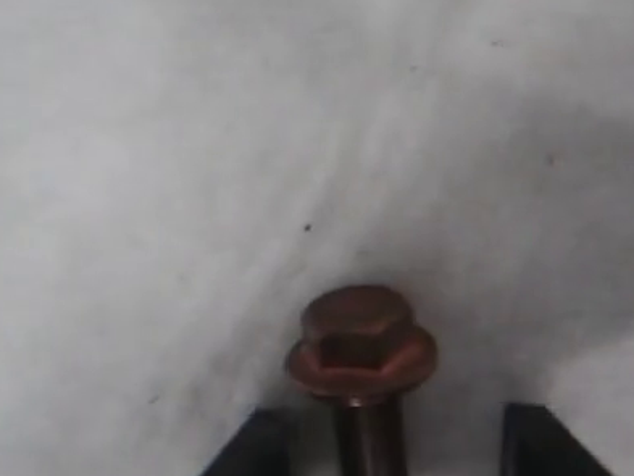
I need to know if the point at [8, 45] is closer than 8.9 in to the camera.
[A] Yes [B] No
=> A
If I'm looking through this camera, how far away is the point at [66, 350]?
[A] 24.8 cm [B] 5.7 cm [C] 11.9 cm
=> C
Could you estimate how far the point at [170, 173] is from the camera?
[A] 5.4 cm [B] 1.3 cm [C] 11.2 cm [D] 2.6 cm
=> C
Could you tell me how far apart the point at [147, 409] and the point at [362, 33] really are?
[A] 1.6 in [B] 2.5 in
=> B
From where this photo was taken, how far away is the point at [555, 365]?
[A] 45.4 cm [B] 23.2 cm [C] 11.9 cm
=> C
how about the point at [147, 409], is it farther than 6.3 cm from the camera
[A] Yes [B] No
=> A
